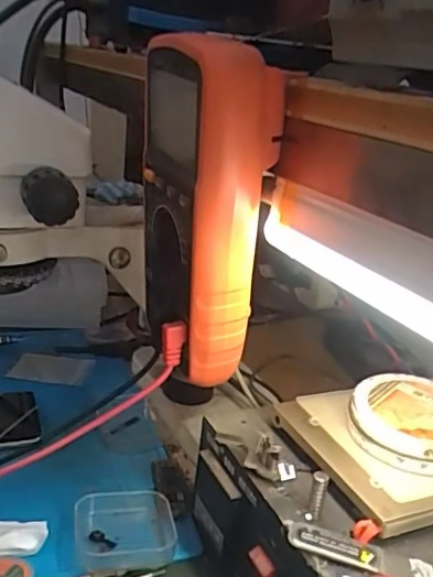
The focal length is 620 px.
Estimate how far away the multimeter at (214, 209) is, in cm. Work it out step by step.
Opposite edges: (212, 33), (212, 387)
Real size ≈ 19.7 cm
Size in the image = 387 − 33 = 354 px
Distance = focal length × real size / size in the image = 620 × 19.7 / 354 = 34.5 cm
